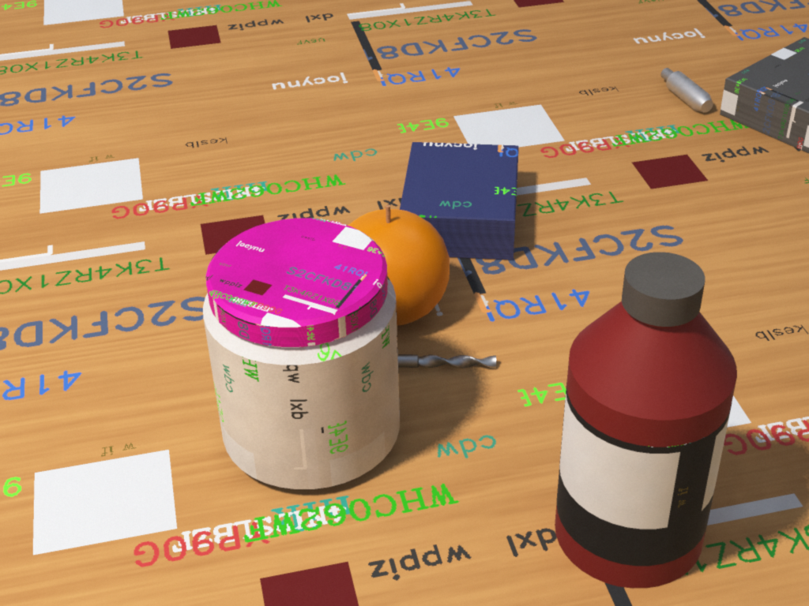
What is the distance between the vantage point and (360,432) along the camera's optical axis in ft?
1.790

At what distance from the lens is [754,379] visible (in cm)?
61.8

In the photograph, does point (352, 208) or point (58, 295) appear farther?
point (352, 208)

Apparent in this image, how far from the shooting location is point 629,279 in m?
0.450

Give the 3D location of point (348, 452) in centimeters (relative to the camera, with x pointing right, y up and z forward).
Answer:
(-2.6, -6.9, 54.9)

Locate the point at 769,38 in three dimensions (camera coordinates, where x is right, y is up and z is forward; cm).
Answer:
(28.3, 20.6, 92.6)

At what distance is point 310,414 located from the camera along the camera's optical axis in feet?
1.729

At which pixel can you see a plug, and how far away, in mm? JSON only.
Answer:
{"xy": [687, 90], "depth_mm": 838}

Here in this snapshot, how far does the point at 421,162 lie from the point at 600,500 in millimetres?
307

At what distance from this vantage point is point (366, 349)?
520mm

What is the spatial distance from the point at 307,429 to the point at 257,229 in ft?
0.317

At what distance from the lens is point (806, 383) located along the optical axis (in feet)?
2.017

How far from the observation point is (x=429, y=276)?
0.627 meters

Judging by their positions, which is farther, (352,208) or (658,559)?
(352,208)

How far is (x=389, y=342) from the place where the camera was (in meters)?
0.538

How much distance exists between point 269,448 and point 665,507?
0.179 metres

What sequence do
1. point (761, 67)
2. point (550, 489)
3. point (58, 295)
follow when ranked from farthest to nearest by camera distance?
point (761, 67), point (58, 295), point (550, 489)

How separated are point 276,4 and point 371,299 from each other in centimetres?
54.8
